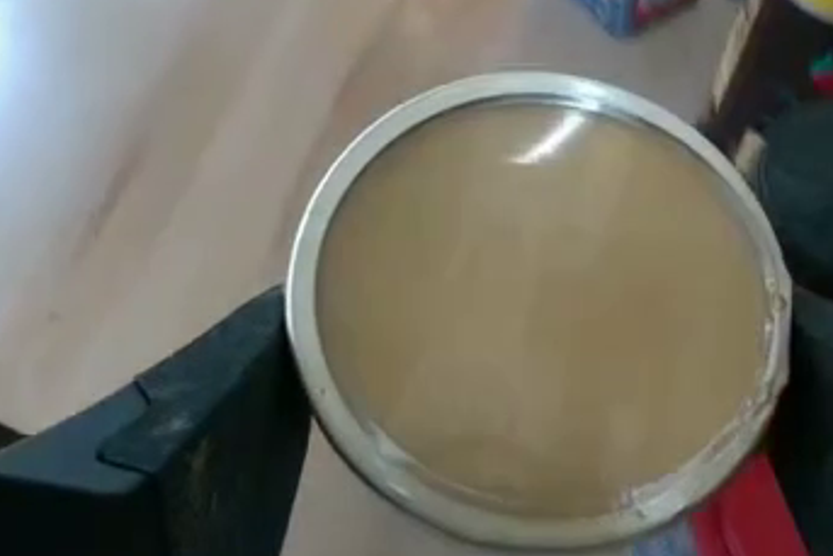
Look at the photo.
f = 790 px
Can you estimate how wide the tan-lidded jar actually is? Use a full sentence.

The tan-lidded jar is approximately 5.7 cm in width.

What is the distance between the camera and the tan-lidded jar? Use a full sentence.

From the lens, the tan-lidded jar is about 9.4 cm away.

